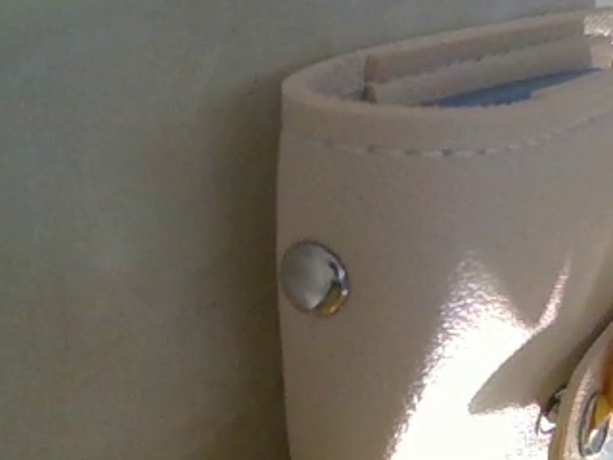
Q1. how far apart the surface at (184, 131) and the surface at (353, 449)
In cm, please.
A1. 3.4

Q2. More than 3 cm between the camera and the surface at (184, 131)? Return a boolean.
A2. True

Q3. the depth at the surface at (136, 207)? In cm, please.
A3. 6.8

Q4. depth from camera for the surface at (441, 0)
In cm, please.
A4. 8.7

Q5. I want to know how far the surface at (558, 273) is from the camera. In cm, please.
A5. 8.5

